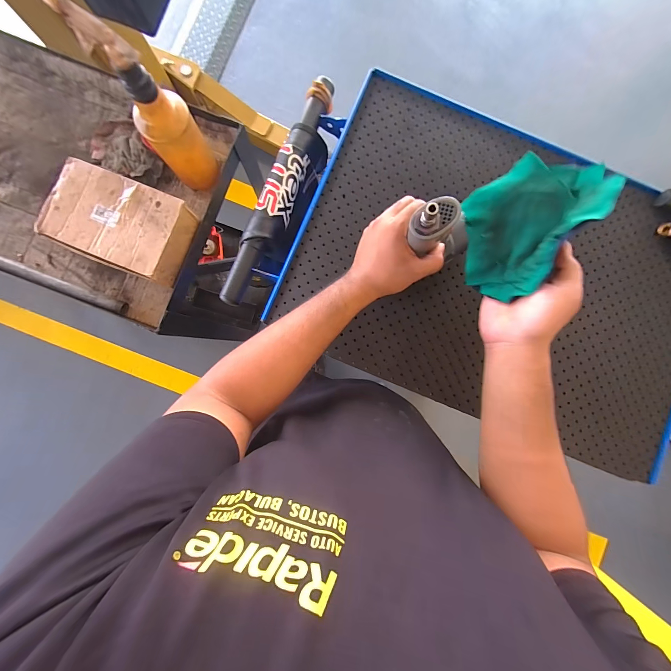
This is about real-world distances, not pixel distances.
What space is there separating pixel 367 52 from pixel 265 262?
172.2 cm

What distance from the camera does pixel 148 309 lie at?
24.68 inches

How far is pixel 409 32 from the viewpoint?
5.216ft

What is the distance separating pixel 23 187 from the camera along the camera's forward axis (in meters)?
0.628

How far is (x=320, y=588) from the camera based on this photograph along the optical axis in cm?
15.6

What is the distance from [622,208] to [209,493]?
2.371 feet

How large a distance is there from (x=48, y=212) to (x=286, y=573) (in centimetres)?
71.8

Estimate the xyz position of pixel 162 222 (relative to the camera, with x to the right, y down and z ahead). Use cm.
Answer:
(-31.6, -20.6, 54.1)

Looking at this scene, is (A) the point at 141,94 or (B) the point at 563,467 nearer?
(B) the point at 563,467

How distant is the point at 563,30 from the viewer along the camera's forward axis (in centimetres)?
157.0

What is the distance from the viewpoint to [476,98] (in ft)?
5.277

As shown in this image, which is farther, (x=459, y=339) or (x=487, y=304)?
(x=459, y=339)

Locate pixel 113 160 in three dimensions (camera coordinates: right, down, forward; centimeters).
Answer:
(-46.3, -36.3, 61.8)

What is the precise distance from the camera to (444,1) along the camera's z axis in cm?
156.7

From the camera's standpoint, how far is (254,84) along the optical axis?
4.969 ft

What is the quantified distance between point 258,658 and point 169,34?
2.293 m

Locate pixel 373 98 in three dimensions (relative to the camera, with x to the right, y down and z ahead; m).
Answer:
(0.064, -0.395, 0.494)

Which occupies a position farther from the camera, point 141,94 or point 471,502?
point 141,94

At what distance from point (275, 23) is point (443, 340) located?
1999 mm

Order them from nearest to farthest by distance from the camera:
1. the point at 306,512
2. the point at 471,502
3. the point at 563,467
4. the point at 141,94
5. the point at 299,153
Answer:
1. the point at 306,512
2. the point at 471,502
3. the point at 563,467
4. the point at 141,94
5. the point at 299,153

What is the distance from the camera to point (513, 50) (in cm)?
157.3

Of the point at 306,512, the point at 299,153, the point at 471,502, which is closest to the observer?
the point at 306,512

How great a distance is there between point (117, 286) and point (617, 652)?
0.836m
